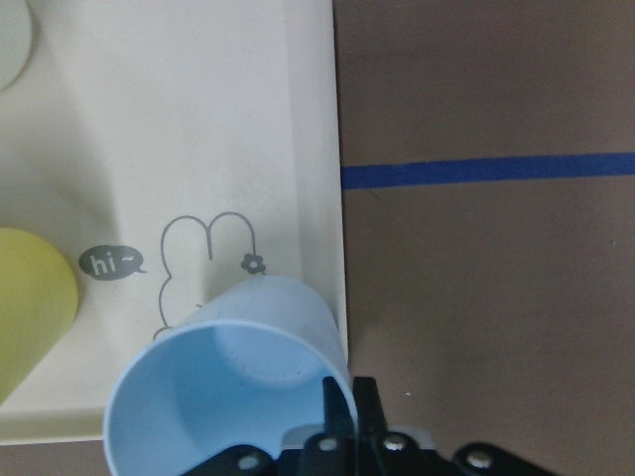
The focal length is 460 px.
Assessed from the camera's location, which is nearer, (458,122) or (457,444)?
(458,122)

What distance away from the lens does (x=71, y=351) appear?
8.41 inches

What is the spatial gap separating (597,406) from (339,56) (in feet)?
0.69

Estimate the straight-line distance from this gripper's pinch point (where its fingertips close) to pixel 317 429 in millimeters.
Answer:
26

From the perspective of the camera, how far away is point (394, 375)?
0.22m

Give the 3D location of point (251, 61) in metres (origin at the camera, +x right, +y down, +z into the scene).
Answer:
(-0.028, -0.074, 0.191)

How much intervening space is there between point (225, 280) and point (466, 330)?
0.380 ft

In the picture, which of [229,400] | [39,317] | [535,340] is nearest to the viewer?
[39,317]

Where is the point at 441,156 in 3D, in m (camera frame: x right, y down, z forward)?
(0.053, -0.037, 0.203)

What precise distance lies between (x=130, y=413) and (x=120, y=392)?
0.039ft

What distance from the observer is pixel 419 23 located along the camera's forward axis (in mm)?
191

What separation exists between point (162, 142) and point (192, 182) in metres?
0.02

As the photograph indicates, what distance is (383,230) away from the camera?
20.8 centimetres

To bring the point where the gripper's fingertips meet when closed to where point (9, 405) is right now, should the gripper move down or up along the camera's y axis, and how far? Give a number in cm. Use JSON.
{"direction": "down", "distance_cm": 2.1}

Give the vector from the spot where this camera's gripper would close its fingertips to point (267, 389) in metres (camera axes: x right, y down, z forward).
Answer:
(-0.036, 0.010, 0.049)

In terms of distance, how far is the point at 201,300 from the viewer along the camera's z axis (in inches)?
8.31

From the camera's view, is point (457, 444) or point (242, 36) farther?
point (457, 444)

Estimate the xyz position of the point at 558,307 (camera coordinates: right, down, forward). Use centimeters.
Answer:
(11.3, 3.2, 21.8)

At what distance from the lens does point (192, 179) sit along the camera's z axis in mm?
200

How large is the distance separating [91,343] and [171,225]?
68mm

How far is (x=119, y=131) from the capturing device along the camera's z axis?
0.641 feet

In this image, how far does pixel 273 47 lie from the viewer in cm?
19.0

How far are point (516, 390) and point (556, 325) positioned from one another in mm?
37

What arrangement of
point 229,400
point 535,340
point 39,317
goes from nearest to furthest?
point 39,317, point 229,400, point 535,340

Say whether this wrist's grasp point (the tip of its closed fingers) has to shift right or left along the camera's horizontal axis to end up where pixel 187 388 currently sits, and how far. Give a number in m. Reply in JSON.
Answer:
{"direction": "left", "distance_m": 0.065}

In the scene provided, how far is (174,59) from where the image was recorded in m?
0.19
